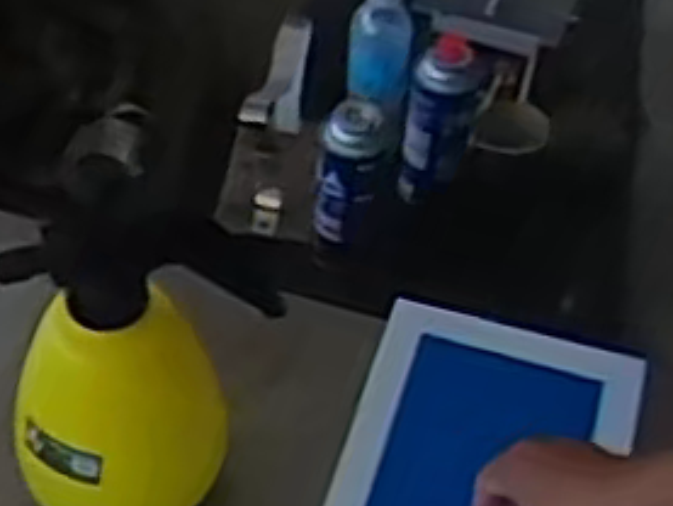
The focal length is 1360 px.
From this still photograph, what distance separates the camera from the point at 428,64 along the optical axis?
1.296 metres

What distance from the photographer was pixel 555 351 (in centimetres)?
106.9

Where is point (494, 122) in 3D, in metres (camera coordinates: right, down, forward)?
(0.154, -0.127, 1.327)

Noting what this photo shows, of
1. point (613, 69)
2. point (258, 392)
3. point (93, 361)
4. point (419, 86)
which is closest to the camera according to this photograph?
point (93, 361)

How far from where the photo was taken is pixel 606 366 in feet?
3.483

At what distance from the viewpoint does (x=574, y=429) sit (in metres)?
1.057

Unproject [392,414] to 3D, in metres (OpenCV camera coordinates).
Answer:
(0.042, 0.121, 1.016)

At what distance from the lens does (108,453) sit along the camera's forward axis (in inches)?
32.89

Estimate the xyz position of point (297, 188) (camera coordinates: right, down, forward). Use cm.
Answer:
(-3.9, -6.5, 136.4)

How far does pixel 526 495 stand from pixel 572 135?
63.8 centimetres

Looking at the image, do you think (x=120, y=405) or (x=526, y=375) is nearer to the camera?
(x=120, y=405)

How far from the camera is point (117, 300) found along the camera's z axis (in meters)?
0.798

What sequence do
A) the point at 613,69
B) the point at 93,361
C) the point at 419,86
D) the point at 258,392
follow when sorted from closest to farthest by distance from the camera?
the point at 93,361, the point at 258,392, the point at 419,86, the point at 613,69

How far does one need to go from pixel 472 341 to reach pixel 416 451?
0.352 feet

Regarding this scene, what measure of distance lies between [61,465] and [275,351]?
216 millimetres

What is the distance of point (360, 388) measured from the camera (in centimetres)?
101.9

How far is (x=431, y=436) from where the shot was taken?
40.06 inches

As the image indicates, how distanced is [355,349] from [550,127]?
0.410 meters

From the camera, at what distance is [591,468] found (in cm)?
77.5

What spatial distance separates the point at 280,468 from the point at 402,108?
48.8 cm

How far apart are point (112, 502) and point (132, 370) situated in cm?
9.8

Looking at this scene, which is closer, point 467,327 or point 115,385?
point 115,385

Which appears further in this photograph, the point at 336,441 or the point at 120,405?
the point at 336,441
